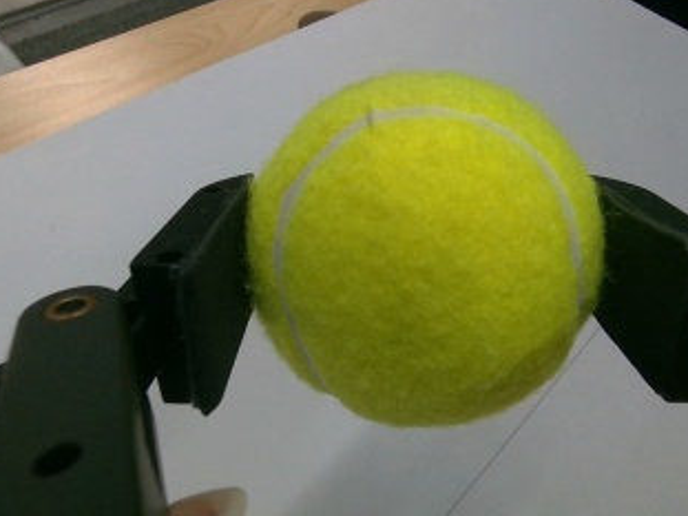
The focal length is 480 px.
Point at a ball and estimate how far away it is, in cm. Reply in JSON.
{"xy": [425, 244], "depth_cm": 7.7}
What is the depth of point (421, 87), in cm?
8.7
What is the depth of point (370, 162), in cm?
7.9
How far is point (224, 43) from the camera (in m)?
0.391
